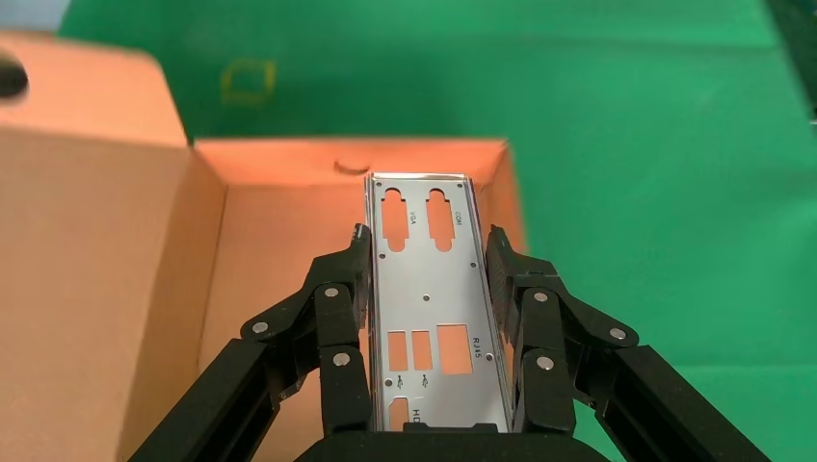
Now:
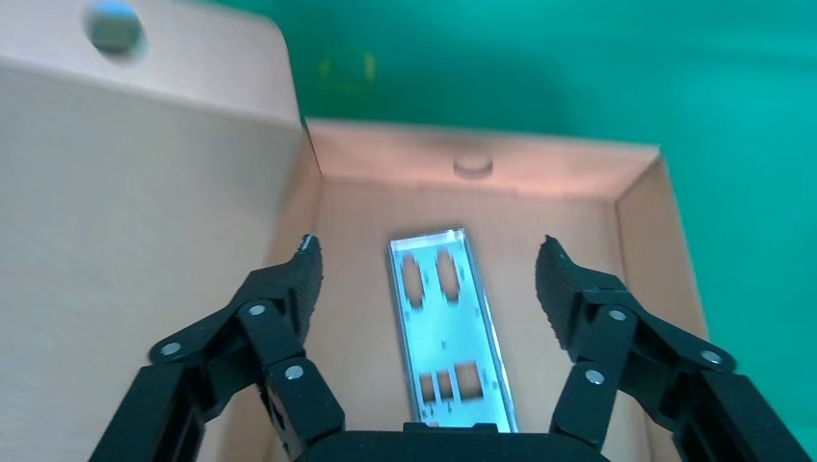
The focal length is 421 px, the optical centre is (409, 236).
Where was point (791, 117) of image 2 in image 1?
[662, 94]
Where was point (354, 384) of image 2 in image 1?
hidden
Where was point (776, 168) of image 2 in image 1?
[644, 143]
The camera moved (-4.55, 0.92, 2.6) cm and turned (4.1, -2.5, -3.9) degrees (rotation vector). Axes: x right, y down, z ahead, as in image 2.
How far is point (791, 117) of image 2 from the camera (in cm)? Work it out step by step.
Same point in image 1: (662, 94)
Lens distortion: small
With the camera's turn undone = (662, 94) rotated by (-4.1, 2.5, 3.9) degrees = (690, 141)
Disparity in x = 690 - 791 = -101 px
Pixels from centre = 690 - 409 = 281 px
Depth = (focal length · move right - pixels from centre · move ahead) / disparity = (421 · (-4.55) - 281 · 2.6) / (-101) = (-1915.55 - 730.6) / (-101) = -2646.15 / (-101) = 26.2 cm
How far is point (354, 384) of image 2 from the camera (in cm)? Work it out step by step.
Same point in image 1: hidden, so can't triangulate
Depth ≈ 18.3 cm
